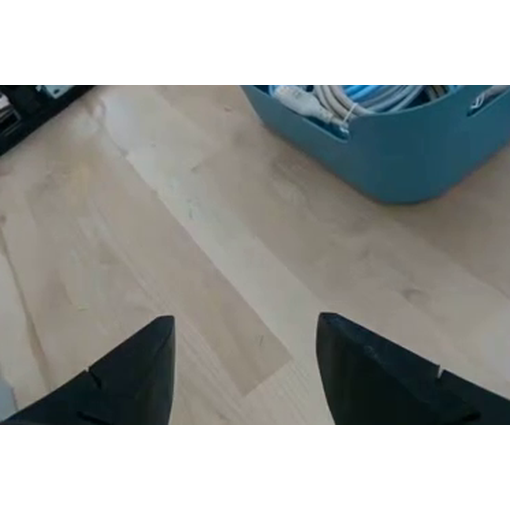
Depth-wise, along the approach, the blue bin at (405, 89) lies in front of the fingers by 31.3 cm.
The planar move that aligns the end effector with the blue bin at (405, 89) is 16.5 cm to the right and 5.7 cm up.
